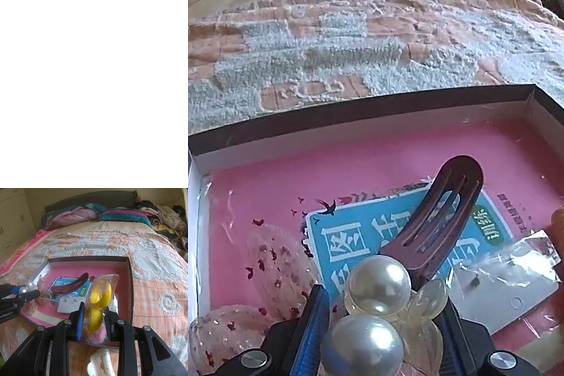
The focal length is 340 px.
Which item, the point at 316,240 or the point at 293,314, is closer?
the point at 293,314

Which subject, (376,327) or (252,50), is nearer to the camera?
(376,327)

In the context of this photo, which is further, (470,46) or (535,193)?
(470,46)

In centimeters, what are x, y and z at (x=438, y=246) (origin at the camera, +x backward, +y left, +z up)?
(-18.8, -3.5, -3.2)

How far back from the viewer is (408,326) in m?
0.100

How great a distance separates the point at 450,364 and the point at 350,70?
32.8cm

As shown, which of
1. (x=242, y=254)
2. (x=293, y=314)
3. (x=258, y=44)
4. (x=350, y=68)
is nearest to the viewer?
(x=293, y=314)

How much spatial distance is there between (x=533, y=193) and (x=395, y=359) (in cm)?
18.9

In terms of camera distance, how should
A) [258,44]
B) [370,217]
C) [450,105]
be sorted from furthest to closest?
1. [258,44]
2. [450,105]
3. [370,217]

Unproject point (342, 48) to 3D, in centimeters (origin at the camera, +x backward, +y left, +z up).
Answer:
(-37.9, 3.9, 16.4)

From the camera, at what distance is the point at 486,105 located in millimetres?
282

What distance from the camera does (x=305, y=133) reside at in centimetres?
25.0

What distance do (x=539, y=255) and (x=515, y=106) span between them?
15.8cm

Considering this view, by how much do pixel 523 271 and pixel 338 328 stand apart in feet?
0.421

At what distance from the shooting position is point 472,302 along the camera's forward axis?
0.169m

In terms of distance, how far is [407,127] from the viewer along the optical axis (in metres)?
0.271

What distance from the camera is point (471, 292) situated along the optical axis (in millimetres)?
172

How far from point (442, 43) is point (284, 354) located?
425mm

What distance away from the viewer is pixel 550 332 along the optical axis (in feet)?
0.536

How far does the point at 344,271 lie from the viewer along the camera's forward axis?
7.42 inches

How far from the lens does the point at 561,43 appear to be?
47.6cm

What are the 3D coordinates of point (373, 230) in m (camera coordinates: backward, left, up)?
(-0.210, 0.001, -0.026)

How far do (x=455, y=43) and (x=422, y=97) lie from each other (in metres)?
0.210
